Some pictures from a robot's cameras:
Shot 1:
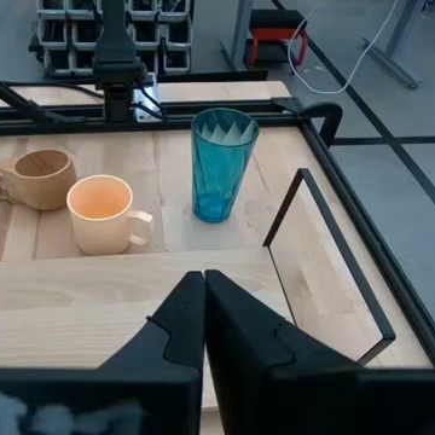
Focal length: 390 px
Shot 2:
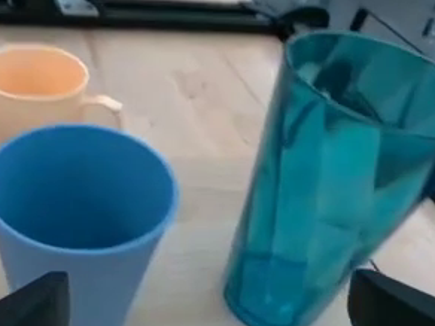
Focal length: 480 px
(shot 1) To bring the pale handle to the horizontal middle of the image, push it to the right.
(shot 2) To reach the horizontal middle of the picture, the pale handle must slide right.
